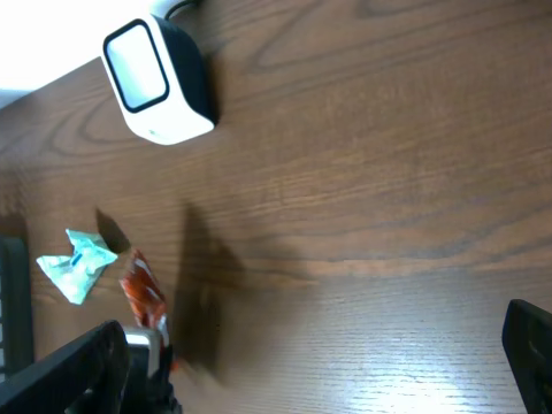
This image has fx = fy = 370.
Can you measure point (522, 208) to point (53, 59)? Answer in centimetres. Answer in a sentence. Point (522, 208) and point (53, 59) sit about 62.4 cm from each other.
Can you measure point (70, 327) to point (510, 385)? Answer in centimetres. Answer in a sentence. Point (70, 327) and point (510, 385) sit about 62.7 cm from each other.
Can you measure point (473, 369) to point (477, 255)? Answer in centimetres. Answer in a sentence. Point (473, 369) and point (477, 255) sit about 9.4 cm from each other.
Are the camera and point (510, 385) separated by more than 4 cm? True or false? True
